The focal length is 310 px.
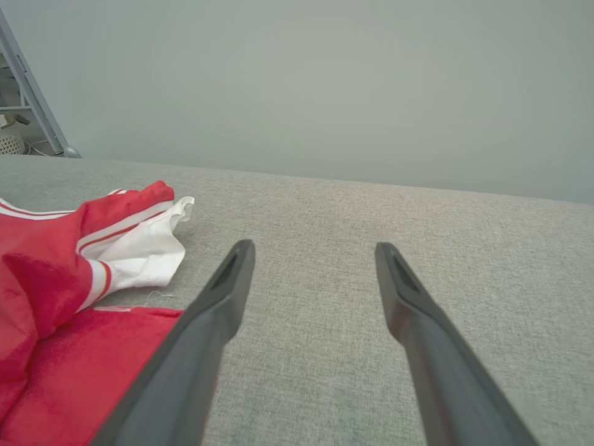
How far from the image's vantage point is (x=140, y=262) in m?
0.220

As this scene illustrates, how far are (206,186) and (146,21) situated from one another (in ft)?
1.200

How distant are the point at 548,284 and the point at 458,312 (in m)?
0.082

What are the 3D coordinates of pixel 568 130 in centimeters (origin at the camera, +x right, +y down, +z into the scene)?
(39.1, -13.3, 41.7)

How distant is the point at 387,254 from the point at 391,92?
1.416 ft

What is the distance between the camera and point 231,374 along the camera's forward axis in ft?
0.566

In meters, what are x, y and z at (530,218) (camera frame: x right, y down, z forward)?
(0.228, -0.004, 0.289)

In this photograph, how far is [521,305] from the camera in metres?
0.203

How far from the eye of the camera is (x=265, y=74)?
499mm

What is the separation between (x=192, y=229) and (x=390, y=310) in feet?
0.741

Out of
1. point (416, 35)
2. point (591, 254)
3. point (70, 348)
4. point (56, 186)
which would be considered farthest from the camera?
point (416, 35)

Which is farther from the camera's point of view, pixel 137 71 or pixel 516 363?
pixel 137 71

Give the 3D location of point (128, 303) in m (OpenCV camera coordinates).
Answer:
(-0.117, 0.056, 0.212)

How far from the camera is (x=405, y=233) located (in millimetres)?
268

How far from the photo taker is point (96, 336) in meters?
0.187

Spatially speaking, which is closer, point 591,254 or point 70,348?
point 70,348

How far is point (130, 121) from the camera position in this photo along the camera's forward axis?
0.646 m

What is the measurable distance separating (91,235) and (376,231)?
223 mm

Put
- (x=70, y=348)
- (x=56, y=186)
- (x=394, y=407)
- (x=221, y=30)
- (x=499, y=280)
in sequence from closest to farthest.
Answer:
1. (x=394, y=407)
2. (x=70, y=348)
3. (x=499, y=280)
4. (x=56, y=186)
5. (x=221, y=30)

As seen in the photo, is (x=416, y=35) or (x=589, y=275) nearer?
(x=589, y=275)

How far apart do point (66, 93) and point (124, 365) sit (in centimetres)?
72.0

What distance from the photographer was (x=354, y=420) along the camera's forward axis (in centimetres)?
15.2

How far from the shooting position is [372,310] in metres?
0.202
